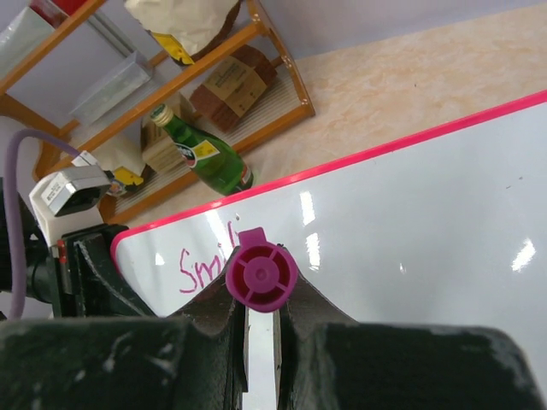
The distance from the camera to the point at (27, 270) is 31.0 centimetres.
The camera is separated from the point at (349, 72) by 56.0 centimetres.
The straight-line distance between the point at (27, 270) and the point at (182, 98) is 47.0 centimetres.
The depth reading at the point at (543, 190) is 16.9 centimetres.
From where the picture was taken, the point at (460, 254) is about 18.7 centimetres away.
